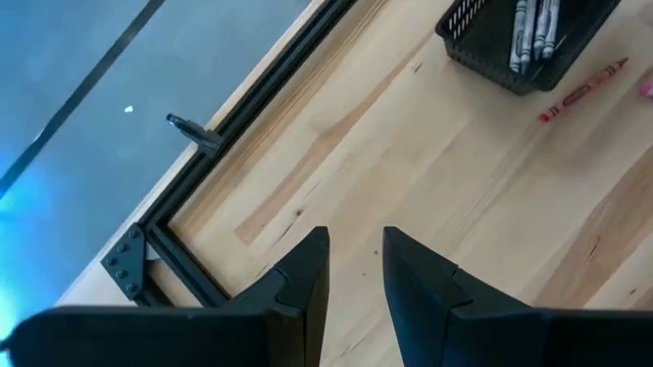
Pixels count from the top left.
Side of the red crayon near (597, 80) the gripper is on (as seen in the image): left
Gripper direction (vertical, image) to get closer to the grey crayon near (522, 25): up.
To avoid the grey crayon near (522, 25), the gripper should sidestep left.
